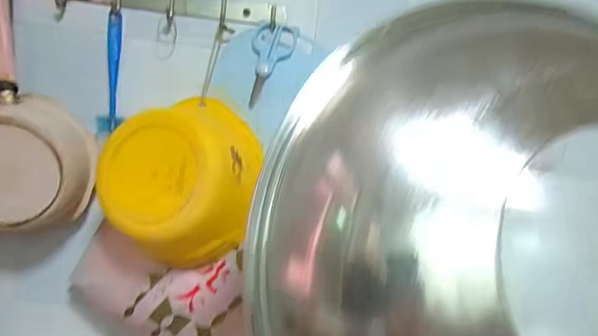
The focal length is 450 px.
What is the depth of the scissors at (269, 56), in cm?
69.0
